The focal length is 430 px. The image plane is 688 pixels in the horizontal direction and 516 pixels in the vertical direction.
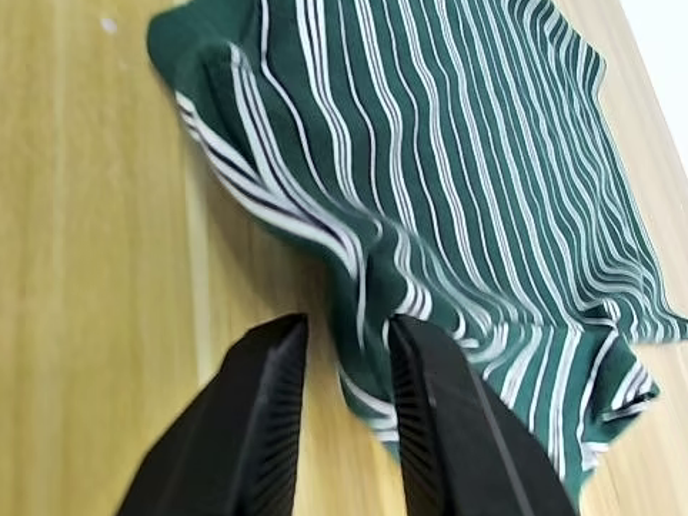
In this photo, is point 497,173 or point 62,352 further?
point 497,173

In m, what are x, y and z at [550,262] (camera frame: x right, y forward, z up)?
(0.109, 0.243, -0.003)

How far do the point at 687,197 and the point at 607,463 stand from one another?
0.50 metres

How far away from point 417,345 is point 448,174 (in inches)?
5.10

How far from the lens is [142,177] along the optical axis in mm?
107

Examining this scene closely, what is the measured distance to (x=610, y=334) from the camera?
243mm

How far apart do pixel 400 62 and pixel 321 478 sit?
160 mm

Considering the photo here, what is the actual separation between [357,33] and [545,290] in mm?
153

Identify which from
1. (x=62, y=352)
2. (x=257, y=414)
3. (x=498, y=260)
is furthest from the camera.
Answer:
(x=498, y=260)

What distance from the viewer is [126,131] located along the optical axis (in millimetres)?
108

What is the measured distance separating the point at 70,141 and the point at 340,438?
0.338 feet

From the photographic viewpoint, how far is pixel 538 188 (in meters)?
0.27

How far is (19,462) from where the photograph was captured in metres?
0.08

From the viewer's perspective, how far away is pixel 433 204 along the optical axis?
0.18 metres

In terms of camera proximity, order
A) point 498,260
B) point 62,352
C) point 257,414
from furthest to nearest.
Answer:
point 498,260 > point 62,352 > point 257,414

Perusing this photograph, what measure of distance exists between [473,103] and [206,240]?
170 mm

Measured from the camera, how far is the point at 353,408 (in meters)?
0.12

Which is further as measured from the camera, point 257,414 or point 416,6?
point 416,6

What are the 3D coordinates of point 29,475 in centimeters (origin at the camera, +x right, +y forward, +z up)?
(-6.4, 7.9, -4.4)

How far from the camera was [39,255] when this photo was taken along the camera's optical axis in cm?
8.9

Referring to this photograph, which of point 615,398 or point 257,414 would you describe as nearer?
point 257,414

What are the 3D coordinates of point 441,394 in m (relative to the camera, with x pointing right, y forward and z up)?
(0.015, 0.067, -0.021)

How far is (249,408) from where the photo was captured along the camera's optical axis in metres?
0.06
